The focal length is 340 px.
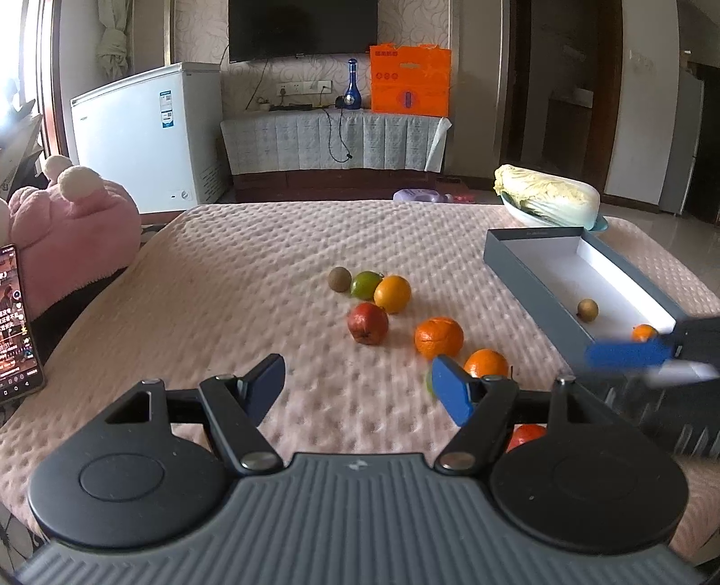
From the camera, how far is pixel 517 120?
2889 mm

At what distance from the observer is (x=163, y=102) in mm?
1288

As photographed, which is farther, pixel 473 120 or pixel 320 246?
pixel 473 120

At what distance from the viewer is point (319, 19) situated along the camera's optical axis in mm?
1535

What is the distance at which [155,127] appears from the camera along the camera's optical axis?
1355 millimetres

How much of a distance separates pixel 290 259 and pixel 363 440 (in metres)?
0.25

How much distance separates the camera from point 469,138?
197.7 centimetres

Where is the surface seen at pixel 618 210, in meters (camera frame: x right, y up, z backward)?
(2.120, 0.585, -2.097)

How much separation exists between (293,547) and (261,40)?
7.382ft

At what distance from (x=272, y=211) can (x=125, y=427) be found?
1.650 ft

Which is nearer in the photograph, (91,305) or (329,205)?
(91,305)

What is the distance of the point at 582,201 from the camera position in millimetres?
440

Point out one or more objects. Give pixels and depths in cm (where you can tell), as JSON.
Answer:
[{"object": "phone", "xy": [18, 324]}, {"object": "plate", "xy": [522, 214], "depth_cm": 46.8}, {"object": "grey box", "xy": [531, 277], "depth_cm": 30.0}, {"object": "red fruit", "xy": [524, 434], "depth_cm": 17.1}, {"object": "white freezer", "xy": [144, 140], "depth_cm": 138.4}, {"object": "brown fruit", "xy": [587, 309], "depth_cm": 28.6}]

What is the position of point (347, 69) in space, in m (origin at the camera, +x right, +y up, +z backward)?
(-0.075, 1.309, -1.775)

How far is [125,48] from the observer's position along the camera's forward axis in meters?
1.47

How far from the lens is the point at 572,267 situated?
386 millimetres

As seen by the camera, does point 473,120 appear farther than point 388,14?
Yes

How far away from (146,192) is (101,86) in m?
1.02
